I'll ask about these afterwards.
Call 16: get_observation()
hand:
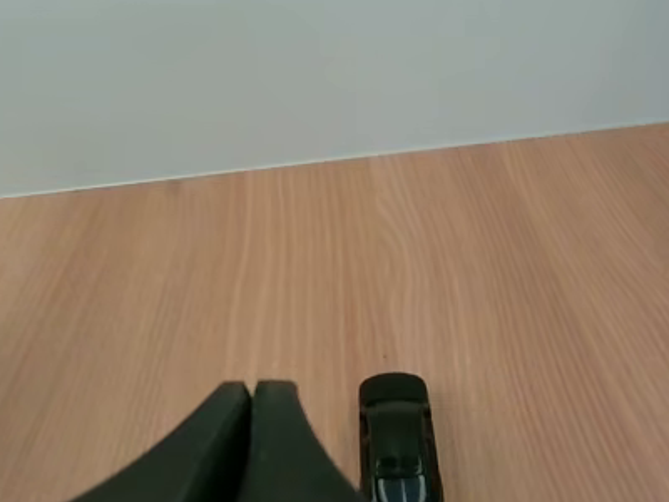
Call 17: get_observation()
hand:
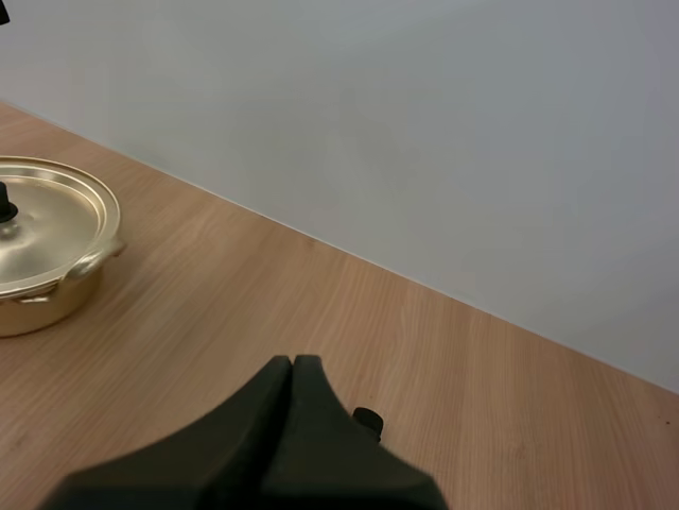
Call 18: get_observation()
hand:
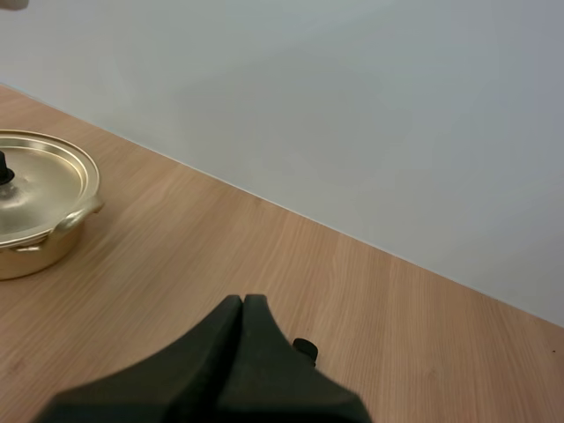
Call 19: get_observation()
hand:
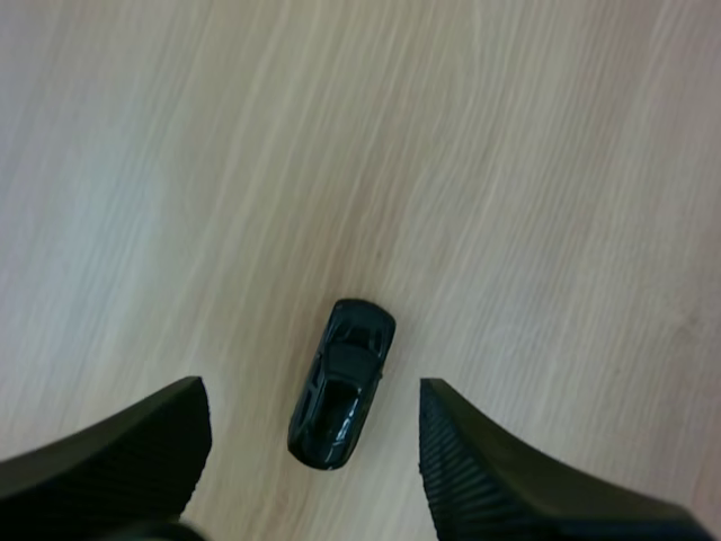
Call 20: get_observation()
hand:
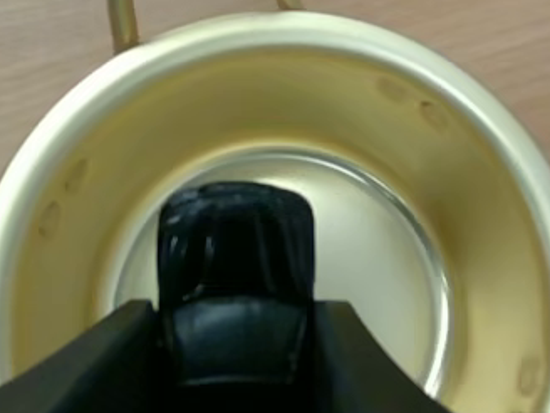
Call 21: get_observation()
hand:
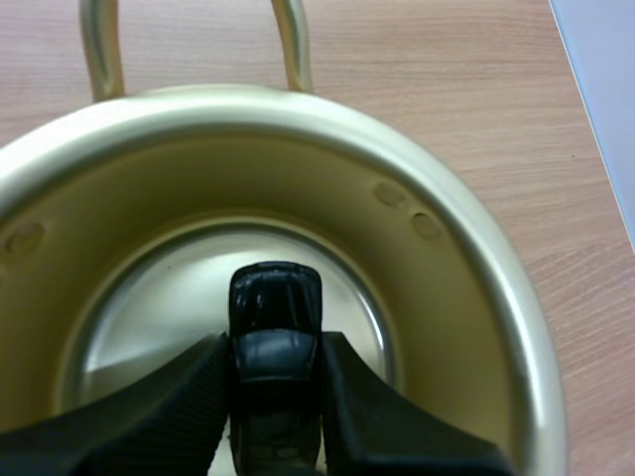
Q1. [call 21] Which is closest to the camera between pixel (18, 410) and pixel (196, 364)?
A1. Pixel (196, 364).

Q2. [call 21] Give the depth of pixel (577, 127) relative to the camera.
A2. 22.4 centimeters.

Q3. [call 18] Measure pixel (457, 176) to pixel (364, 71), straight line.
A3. 16.9 centimeters.

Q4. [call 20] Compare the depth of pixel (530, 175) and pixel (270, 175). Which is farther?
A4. Pixel (270, 175).

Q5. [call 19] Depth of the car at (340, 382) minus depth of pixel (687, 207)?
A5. -3.3 centimeters.

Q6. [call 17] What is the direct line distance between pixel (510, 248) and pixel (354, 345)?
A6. 20.0 centimeters.

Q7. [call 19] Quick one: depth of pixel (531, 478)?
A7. 6.7 centimeters.

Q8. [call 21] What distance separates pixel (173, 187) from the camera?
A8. 12.2 centimeters.

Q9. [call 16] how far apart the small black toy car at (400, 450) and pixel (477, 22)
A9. 26.2 centimeters.

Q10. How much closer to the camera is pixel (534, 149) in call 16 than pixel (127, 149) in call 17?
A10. 11.5 centimeters.

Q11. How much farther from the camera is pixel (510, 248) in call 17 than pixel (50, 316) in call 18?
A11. 13.6 centimeters.

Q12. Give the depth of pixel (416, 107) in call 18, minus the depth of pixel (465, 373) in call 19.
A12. 18.5 centimeters.

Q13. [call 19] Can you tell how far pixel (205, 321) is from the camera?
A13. 18.5 centimeters.

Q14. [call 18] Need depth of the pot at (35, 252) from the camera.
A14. 30.2 centimeters.

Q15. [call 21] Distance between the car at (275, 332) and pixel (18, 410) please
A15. 8.6 centimeters.

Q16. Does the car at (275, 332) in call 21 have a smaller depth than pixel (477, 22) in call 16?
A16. Yep.

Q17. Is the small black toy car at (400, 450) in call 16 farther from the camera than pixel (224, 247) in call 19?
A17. Yep.

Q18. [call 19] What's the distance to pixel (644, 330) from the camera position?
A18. 20.1 centimeters.

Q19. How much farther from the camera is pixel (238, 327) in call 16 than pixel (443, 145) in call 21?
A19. 11.8 centimeters.

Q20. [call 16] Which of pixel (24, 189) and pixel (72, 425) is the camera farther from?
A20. Pixel (24, 189).

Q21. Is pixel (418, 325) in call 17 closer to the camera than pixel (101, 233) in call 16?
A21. Nope.

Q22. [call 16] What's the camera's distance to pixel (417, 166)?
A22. 41.8 centimeters.

